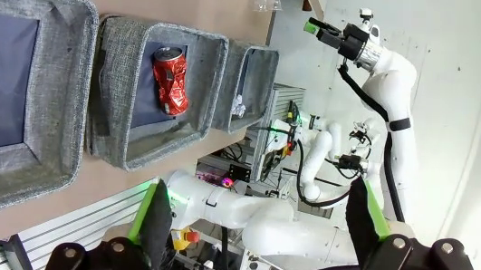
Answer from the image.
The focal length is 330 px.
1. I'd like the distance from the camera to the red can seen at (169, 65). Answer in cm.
approx. 55.4 centimeters
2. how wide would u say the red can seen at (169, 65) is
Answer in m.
approx. 0.048 meters
